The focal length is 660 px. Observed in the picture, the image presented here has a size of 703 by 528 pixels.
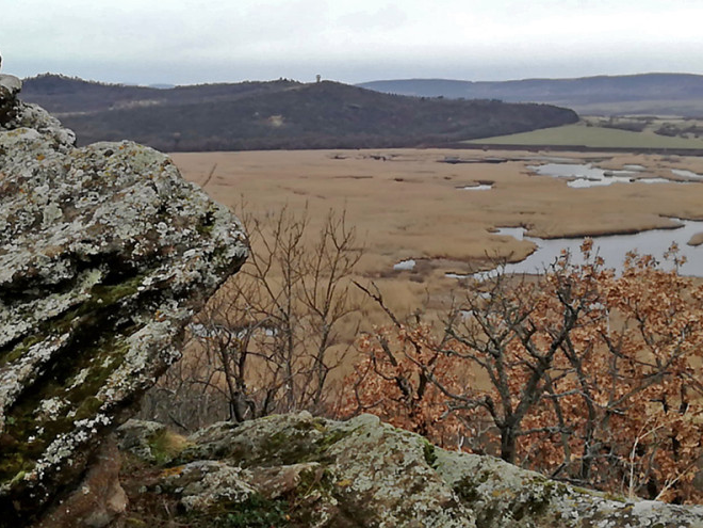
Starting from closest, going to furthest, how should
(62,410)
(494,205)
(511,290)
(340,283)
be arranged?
1. (62,410)
2. (511,290)
3. (340,283)
4. (494,205)

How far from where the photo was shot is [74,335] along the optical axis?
5.55m

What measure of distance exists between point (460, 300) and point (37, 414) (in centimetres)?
3375

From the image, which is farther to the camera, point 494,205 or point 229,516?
point 494,205

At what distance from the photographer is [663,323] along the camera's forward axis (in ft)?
64.5

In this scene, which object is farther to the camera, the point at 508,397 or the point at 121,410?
the point at 508,397

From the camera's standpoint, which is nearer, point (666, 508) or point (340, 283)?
point (666, 508)

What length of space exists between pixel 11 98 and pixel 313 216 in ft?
191

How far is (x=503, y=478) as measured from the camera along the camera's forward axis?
6661mm

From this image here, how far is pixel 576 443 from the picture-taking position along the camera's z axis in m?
19.4

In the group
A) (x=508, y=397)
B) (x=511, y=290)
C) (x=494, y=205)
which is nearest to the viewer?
(x=508, y=397)

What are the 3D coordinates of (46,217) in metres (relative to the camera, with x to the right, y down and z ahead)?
(-2.94, -0.45, 6.35)

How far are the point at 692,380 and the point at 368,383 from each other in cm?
848

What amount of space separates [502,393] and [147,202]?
24.4 ft

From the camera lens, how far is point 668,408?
19.0m

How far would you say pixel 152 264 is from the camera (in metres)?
6.10

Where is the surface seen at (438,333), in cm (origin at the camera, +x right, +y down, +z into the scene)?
(413, 329, 3115)

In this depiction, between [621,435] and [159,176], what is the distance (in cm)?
1556

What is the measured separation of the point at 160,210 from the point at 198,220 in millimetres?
376

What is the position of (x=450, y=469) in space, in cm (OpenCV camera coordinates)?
(103, 216, 687)

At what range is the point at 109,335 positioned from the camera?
226 inches

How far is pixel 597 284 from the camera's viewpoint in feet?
64.6

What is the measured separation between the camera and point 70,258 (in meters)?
5.92
